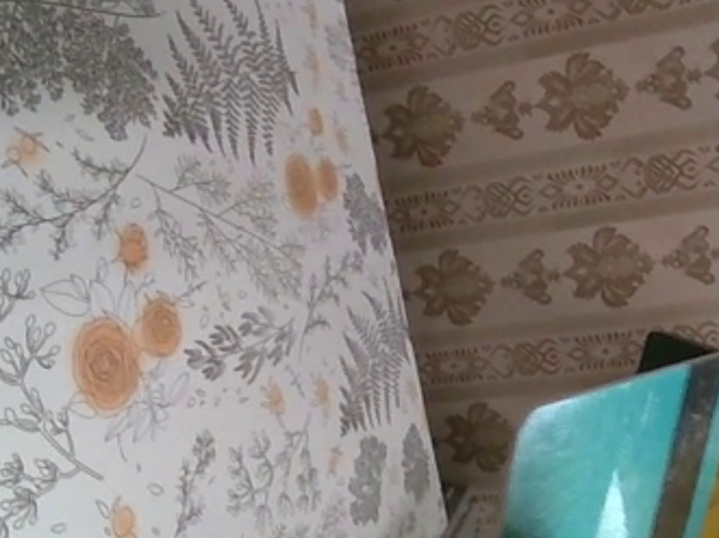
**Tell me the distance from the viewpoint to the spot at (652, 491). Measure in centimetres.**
Somewhere near 10 centimetres.

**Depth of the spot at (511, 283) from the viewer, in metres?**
0.72 metres or so.

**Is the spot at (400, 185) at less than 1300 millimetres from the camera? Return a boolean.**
True

